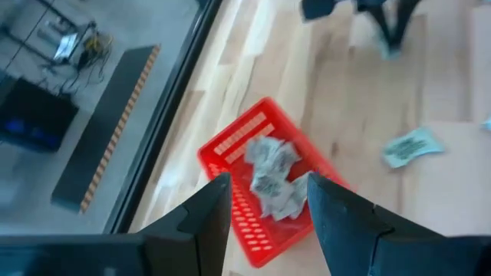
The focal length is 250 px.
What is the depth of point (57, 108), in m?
2.183
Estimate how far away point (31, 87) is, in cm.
201.0
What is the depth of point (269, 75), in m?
0.382
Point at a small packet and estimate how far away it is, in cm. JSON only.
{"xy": [416, 144], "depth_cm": 25.3}
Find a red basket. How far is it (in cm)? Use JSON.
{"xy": [266, 236], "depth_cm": 27.8}
